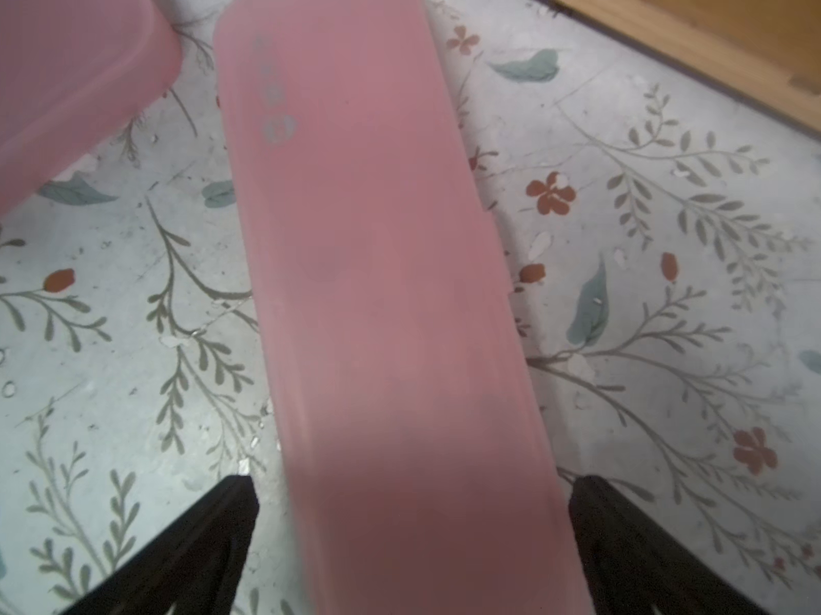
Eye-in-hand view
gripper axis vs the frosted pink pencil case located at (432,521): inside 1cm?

no

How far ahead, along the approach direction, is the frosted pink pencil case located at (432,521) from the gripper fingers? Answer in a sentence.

Only counting the approach direction, the frosted pink pencil case located at (432,521) is forward of the fingertip plane by 0.7cm.

